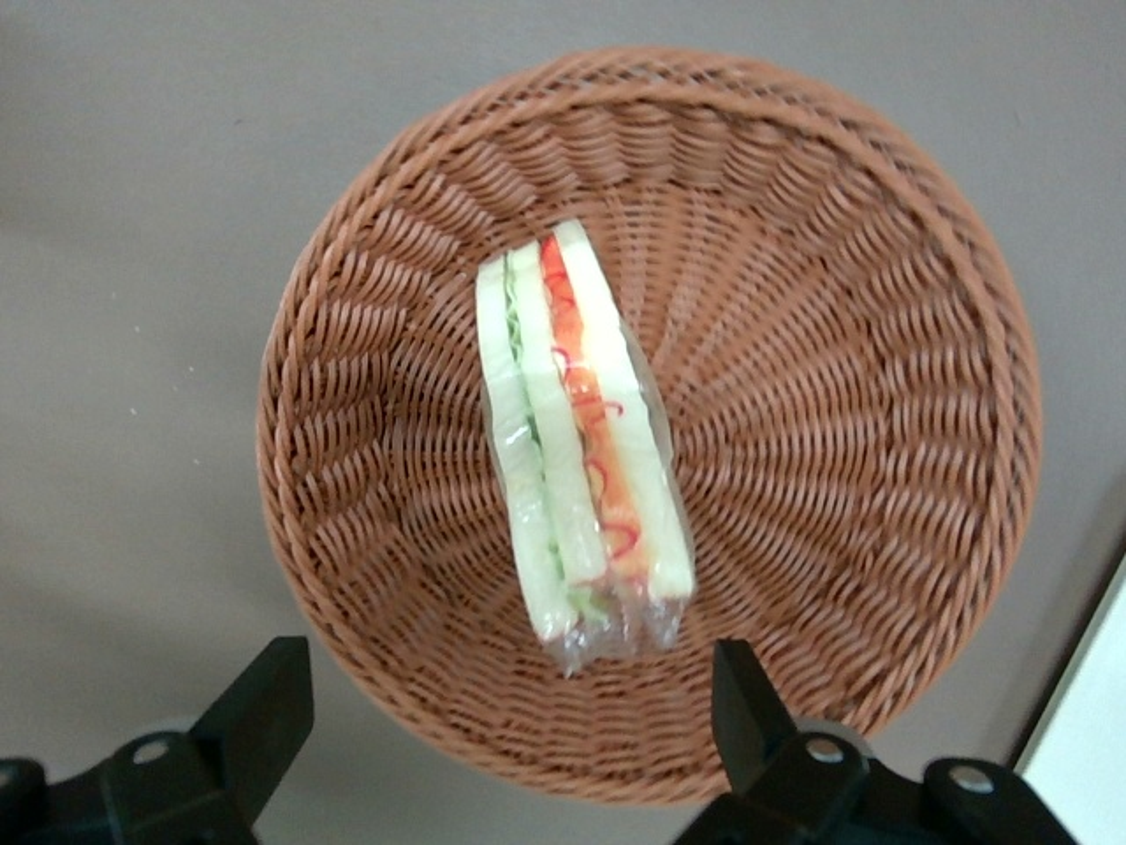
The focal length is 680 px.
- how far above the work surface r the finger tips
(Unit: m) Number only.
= 0.154
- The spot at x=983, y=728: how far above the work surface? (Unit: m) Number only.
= 0.000
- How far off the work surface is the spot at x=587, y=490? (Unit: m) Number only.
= 0.115
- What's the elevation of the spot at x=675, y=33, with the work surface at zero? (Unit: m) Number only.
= 0.000
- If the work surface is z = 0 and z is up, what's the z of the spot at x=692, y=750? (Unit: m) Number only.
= 0.043
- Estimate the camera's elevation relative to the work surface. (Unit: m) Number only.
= 0.302
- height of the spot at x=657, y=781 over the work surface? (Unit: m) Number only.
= 0.053
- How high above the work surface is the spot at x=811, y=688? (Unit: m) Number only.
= 0.040
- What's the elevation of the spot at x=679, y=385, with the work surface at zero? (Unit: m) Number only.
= 0.019
